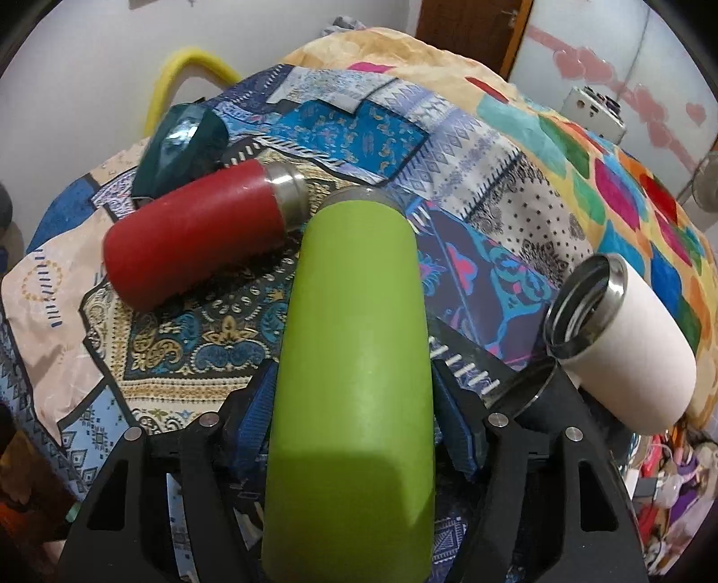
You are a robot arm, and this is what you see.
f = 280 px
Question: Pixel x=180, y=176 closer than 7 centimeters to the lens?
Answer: No.

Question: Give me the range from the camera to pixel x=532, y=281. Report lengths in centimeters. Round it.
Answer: ~18 centimeters.

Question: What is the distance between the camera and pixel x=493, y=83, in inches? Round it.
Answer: ~21 inches.

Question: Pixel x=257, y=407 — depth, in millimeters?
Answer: ~86 millimeters.

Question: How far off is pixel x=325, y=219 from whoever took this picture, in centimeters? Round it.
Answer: ~13 centimeters.

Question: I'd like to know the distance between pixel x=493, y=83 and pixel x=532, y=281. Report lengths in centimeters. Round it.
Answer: ~73 centimeters.

